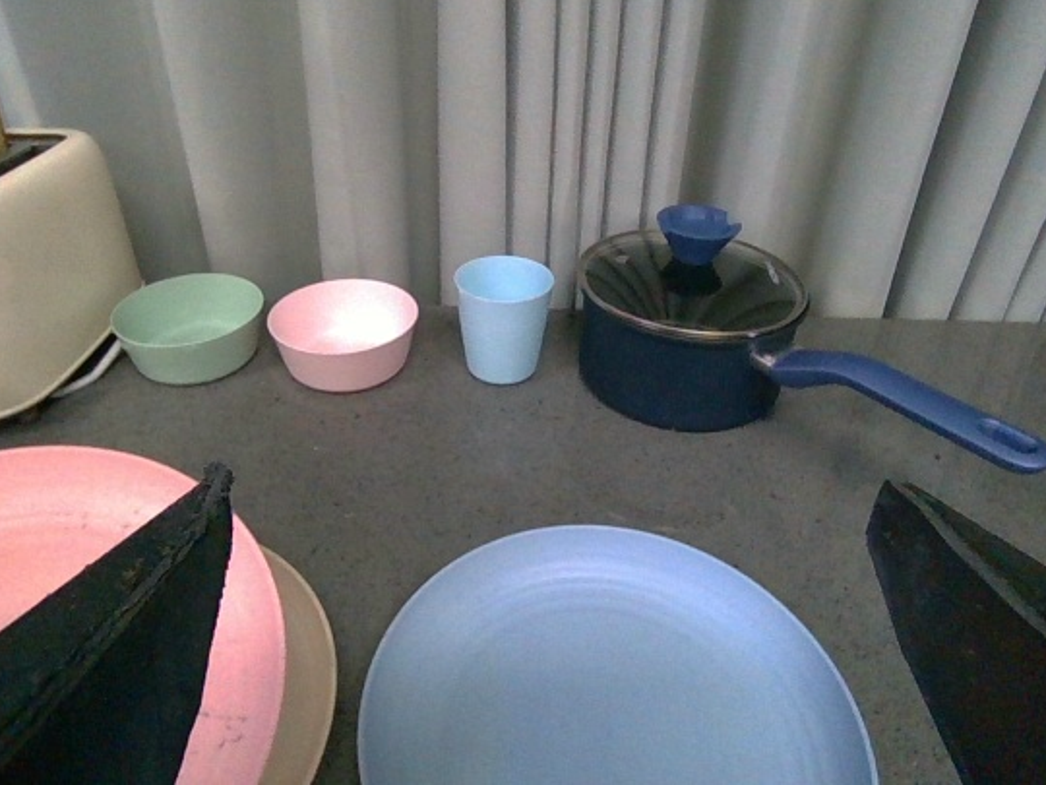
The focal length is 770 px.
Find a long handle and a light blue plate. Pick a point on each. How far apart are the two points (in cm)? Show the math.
Long handle: pixel (990, 437), depth: about 41.0 cm
Light blue plate: pixel (568, 654), depth: about 39.1 cm
Gap in the image plane: about 25.3 cm
Depth gap = 41.0 - 39.1 = 1.9 cm
Distance = sqrt(gap in the image plane^2 + depth gap^2) = sqrt(25.3^2 + 1.9^2) = 25.4 cm
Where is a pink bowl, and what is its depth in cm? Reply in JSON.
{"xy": [339, 330], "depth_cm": 65.8}
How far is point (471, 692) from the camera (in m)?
0.370
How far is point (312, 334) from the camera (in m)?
0.647
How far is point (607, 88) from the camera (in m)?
0.592
